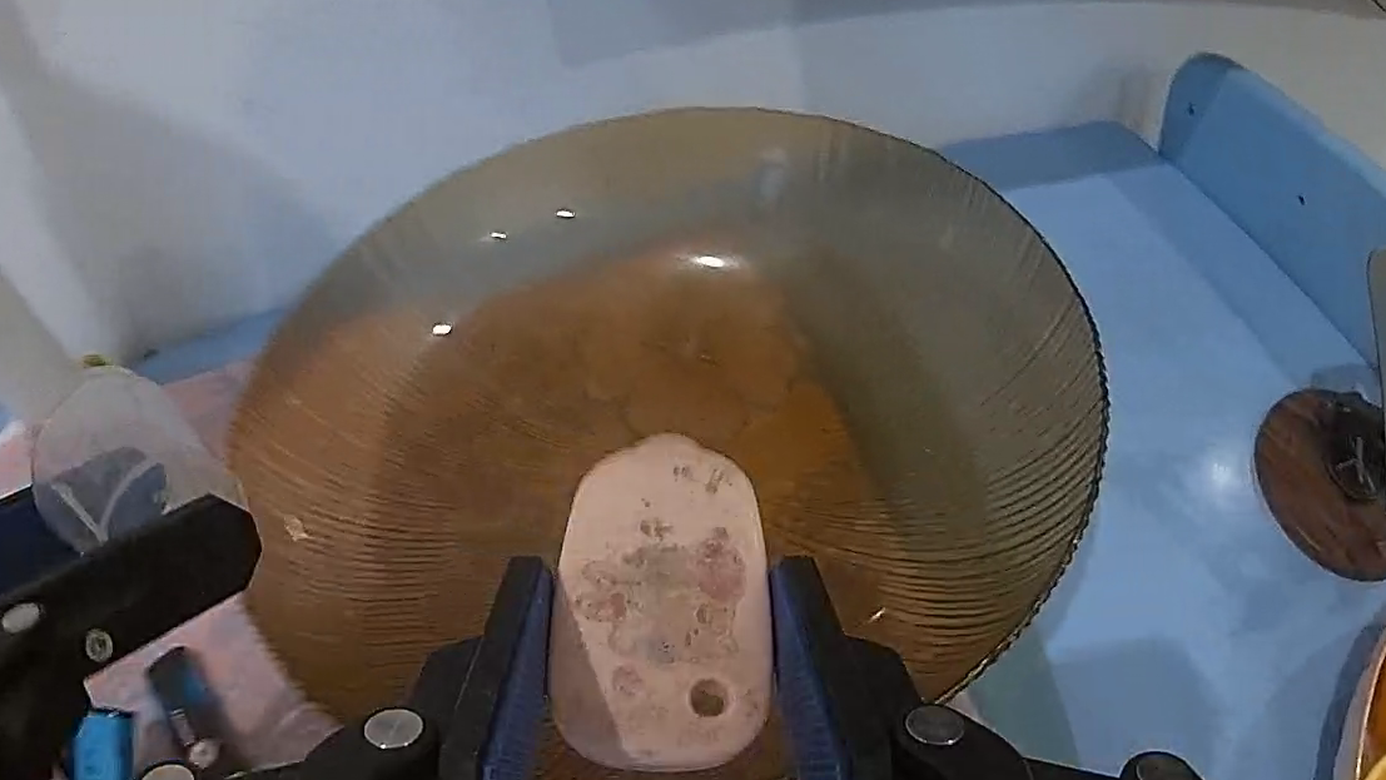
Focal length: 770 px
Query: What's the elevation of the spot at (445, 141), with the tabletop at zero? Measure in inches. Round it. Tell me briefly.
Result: It's 2 inches up.
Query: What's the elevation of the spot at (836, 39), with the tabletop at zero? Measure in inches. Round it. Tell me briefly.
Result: Its height is 3 inches.
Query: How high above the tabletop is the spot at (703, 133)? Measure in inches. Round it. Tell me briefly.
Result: It's 3 inches up.
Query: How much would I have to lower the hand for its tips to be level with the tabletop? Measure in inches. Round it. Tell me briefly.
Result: The drop is 4 inches.
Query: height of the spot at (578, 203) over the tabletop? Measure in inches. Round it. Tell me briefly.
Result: It's 2 inches up.
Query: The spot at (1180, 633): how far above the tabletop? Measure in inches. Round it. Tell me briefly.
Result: It's 0 inches up.
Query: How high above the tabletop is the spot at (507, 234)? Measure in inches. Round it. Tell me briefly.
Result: Its height is 2 inches.
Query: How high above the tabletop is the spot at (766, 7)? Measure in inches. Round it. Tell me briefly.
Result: Its height is 4 inches.
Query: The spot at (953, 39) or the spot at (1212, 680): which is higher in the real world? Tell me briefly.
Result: It's the spot at (953, 39).
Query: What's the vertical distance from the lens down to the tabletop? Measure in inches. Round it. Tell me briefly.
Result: The camera is at 9 inches.
